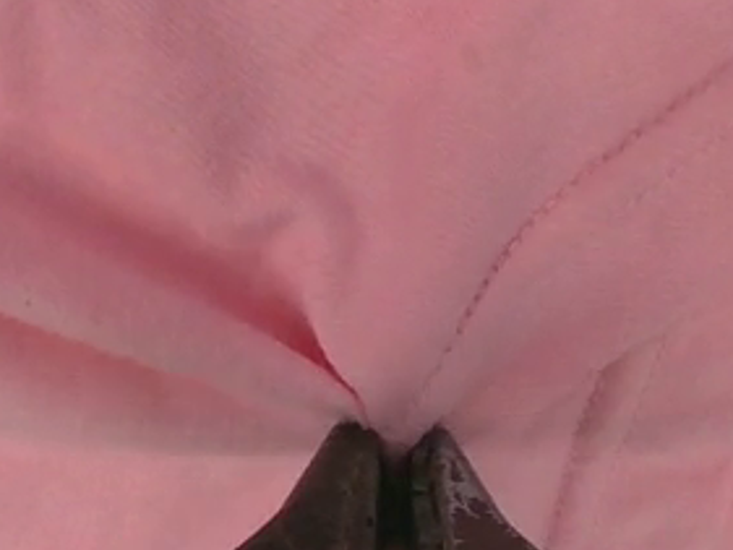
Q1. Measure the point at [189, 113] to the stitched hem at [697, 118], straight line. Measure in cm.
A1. 5.9 cm.

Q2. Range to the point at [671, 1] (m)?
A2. 0.128 m.

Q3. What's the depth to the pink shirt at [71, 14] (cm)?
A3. 12.7 cm.

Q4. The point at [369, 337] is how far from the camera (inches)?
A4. 5.6 in.

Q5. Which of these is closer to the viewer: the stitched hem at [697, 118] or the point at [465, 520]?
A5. The point at [465, 520].

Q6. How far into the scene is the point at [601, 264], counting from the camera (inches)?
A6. 5.4 in.

